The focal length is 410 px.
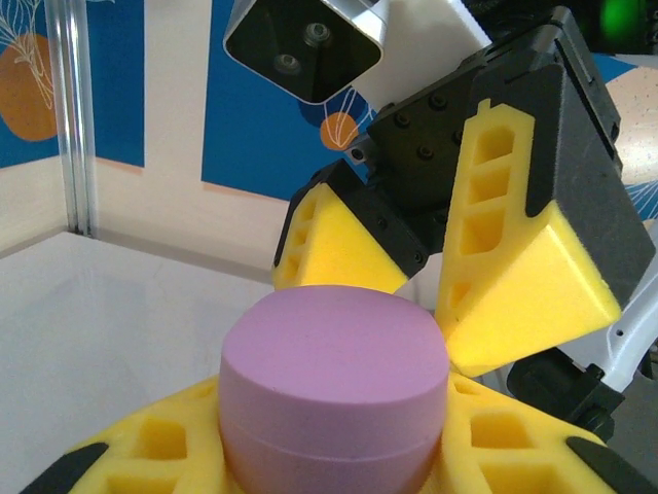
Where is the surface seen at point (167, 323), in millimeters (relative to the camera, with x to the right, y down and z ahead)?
(-221, 105, 547)

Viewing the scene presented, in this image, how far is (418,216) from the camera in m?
0.174

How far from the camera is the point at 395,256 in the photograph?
0.571ft

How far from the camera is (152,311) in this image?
0.567m

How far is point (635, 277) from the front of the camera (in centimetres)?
9.6

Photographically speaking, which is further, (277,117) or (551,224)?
(277,117)

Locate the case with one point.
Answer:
(334, 381)

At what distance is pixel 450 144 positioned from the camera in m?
0.142

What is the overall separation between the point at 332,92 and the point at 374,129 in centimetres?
2.1

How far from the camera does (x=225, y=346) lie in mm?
65

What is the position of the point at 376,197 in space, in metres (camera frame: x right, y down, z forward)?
(0.020, -0.021, 0.173)

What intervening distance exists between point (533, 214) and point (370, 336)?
1.64 inches

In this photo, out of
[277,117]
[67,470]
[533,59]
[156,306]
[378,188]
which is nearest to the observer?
[67,470]

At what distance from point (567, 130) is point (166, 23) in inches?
27.94

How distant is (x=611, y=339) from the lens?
347 mm

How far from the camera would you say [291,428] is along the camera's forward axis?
0.054m

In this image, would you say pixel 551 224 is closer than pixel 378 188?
Yes

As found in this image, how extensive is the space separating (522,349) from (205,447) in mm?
69
